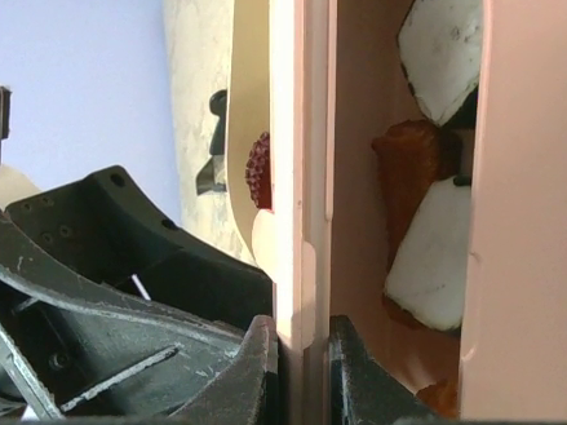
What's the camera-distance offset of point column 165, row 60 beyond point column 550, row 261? 682 millimeters
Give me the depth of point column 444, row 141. 169 millimeters
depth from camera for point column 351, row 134 186 millimeters
